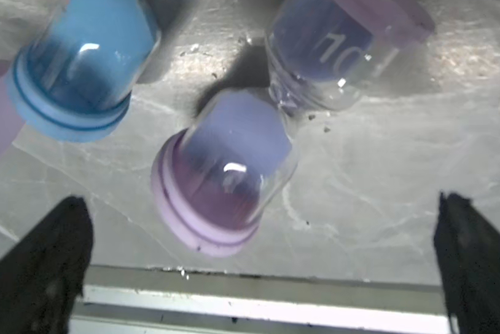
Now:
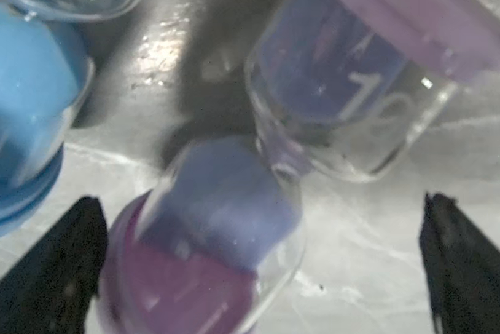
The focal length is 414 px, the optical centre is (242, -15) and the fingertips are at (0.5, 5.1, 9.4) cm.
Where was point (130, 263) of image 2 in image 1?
[176, 167]
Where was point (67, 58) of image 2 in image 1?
[148, 23]
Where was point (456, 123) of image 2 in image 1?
[409, 97]
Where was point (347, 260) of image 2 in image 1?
[328, 201]
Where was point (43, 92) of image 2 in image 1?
[133, 42]
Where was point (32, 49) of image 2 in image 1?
[128, 13]
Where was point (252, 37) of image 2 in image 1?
[267, 21]
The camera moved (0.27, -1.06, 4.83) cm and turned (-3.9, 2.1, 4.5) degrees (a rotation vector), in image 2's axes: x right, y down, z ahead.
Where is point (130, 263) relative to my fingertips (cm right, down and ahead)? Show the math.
In image 1: (176, 167)
Lens distortion: small
With the camera's turn undone = (176, 167) rotated by (3.9, -2.1, -4.5) degrees = (176, 140)
Disparity in y = 140 - 263 = -123 px
Pixels from centre = 140 - (-15) = 155 px
Depth = (focal length * move down - pixels from centre * move ahead) / disparity = (414 * (-1.06) - 155 * 4.83) / (-123) = (-438.84 - 748.65) / (-123) = -1187.49 / (-123) = 9.7 cm
Right of the camera: about -2.6 cm
Down from the camera: about 6.1 cm
From the fingertips = (right, down, depth) - fingertips = (-2.6, 6.1, 9.7) - (0.5, 5.1, 9.4) = (-3.1, 1.0, 0.3) cm
Would closing now pinch that exact spot? maybe
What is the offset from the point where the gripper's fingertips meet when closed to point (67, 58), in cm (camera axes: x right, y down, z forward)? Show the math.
In image 1: (148, 23)
Lens distortion: small
With the camera's turn undone = (148, 23) rotated by (3.9, -2.1, -4.5) degrees = (135, 3)
Disparity in x = 135 - 67 = 68 px
Pixels from centre = 135 - 242 = -107 px
Depth = (focal length * move right - pixels from centre * move ahead) / disparity = (414 * 0.27 - (-107) * 4.83) / 68 = (111.78 - (-516.81)) / 68 = 628.59 / 68 = 9.2 cm
Right of the camera = (x - centre x) * depth / focal length = (67 - 242) * 9.2 / 414 = -3.9 cm
Down from the camera = (y - centre y) * depth / focal length = (58 - (-15)) * 9.2 / 414 = 1.6 cm
From the fingertips = (right, down, depth) - fingertips = (-3.9, 1.6, 9.2) - (0.5, 5.1, 9.4) = (-4.4, -3.5, -0.2) cm
Would closing now pinch that exact spot? no
